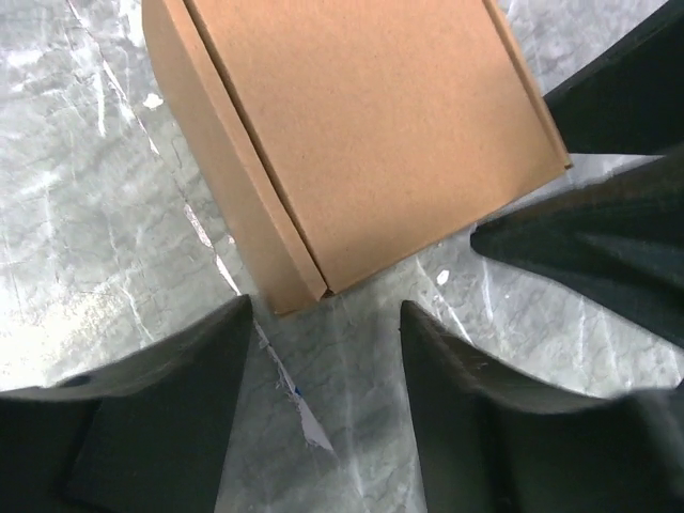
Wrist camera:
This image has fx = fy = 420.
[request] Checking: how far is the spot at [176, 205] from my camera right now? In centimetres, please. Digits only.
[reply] 15.7
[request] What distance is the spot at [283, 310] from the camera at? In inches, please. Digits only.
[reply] 5.5
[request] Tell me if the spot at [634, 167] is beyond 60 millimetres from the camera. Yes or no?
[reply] Yes
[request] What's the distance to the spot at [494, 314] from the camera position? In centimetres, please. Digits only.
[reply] 20.2
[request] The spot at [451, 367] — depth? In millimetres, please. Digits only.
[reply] 86
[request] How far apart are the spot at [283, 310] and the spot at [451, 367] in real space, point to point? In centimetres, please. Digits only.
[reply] 6.9
